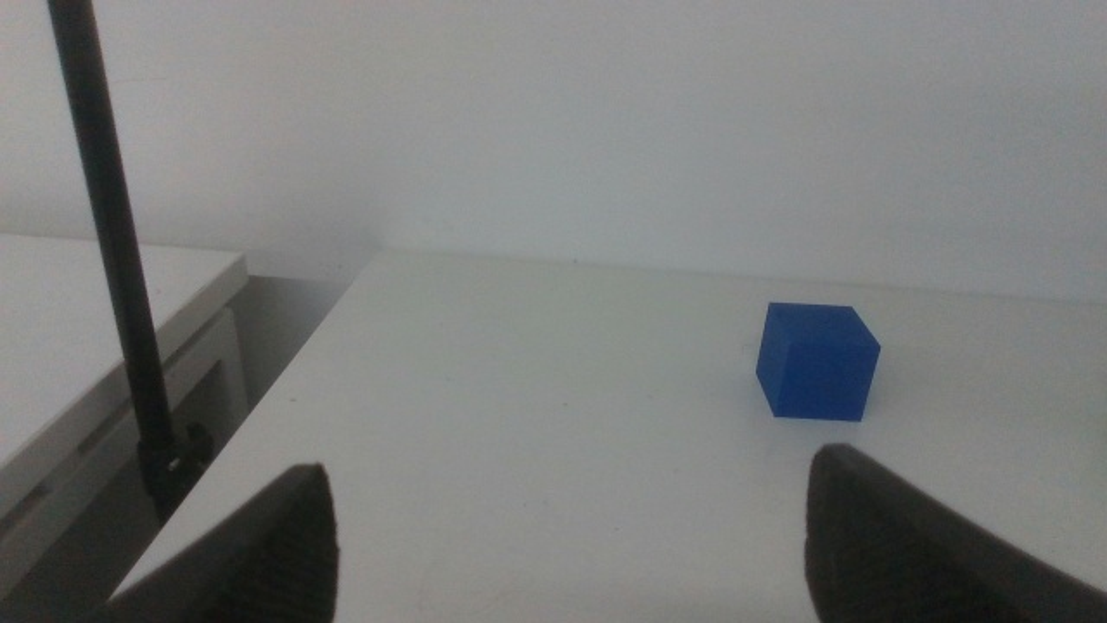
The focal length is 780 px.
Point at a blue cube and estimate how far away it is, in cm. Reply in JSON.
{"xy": [817, 362], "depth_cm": 44.5}
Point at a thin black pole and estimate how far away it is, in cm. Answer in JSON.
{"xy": [120, 260], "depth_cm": 44.1}
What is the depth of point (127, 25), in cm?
59.8
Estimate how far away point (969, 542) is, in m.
0.086
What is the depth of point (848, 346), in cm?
43.8
